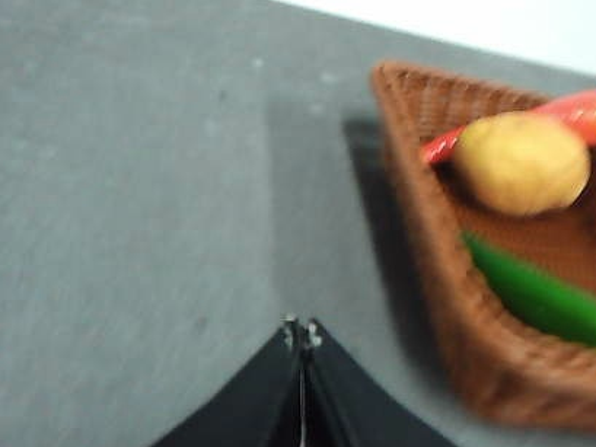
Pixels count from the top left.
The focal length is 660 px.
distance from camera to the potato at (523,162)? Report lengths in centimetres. 40.7
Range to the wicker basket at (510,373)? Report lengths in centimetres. 25.5
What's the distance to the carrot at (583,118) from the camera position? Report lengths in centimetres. 46.1
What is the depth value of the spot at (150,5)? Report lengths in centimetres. 61.6
